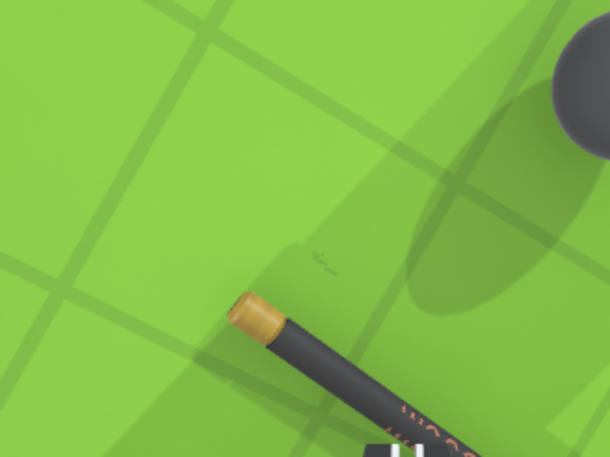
- Determine the distance from the spot at (395, 292) to the pen at (397, 417).
- The distance is about 2.6 cm.
- I want to know how far the pen at (397, 417) is from the camera.
- The pen at (397, 417) sits about 13.0 cm away.
- Determine whether the spot at (549, 197) is positioned at a distance of less than 6 cm from the camera. Reply YES or NO.
- NO
- What's the spatial distance between the spot at (313, 216) and the spot at (205, 80)?
- Somewhere around 3.4 cm.
- Checking: how far is the spot at (538, 129) from my camera right now?
- About 13.0 cm from the camera.
- What's the camera depth reading for the spot at (205, 80)?
- It's about 12.9 cm away.
